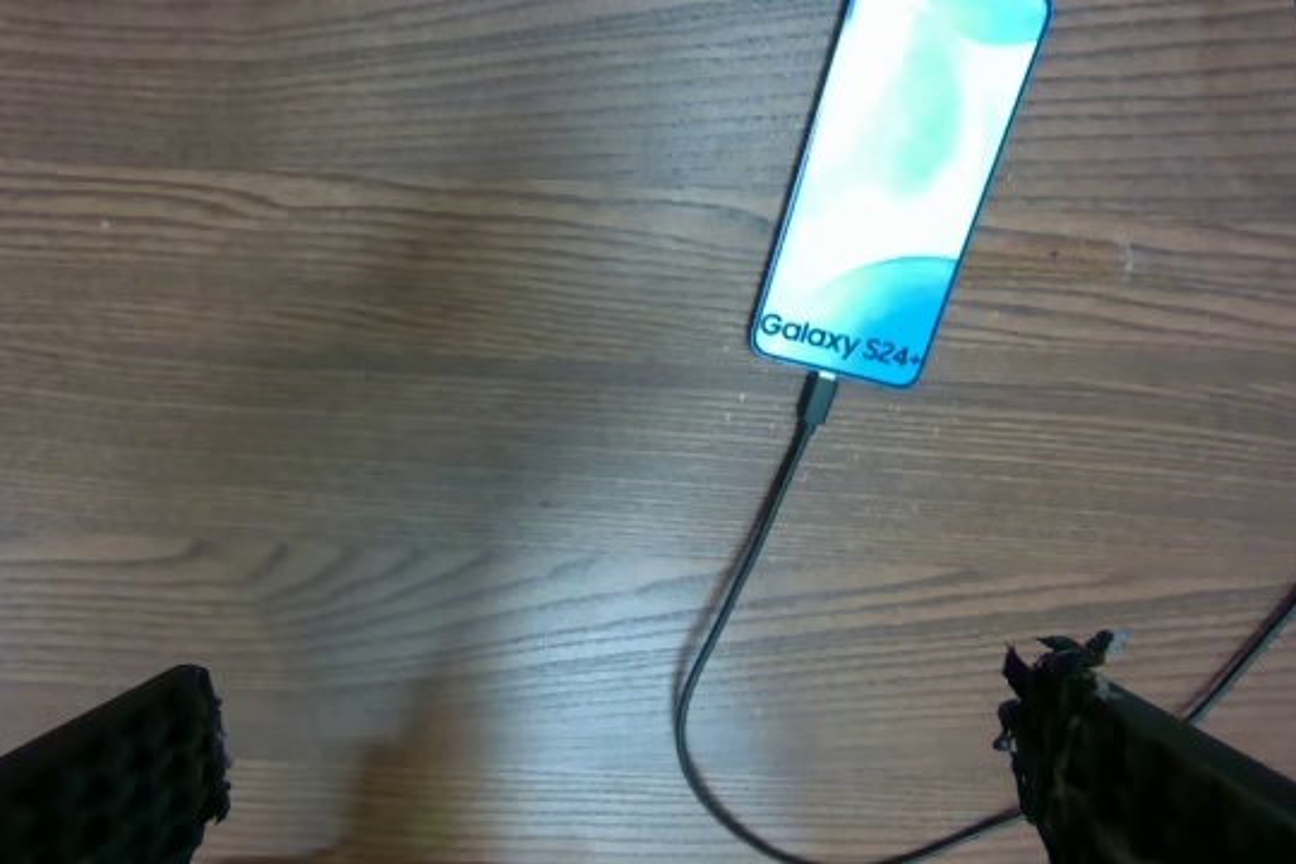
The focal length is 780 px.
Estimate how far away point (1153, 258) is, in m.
0.326
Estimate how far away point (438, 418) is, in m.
0.342
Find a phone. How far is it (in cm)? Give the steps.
Position in the image: (934, 58)
Opposite edges: (804, 144), (980, 202)
Span in the image = √((980 − 804)² + (202 − 144)²) = 185 px
True span ≈ 7.5 cm
Distance = focal length × true span ÷ span in the image = 780 × 7.5 ÷ 185 = 31.6 cm
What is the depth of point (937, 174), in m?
0.307
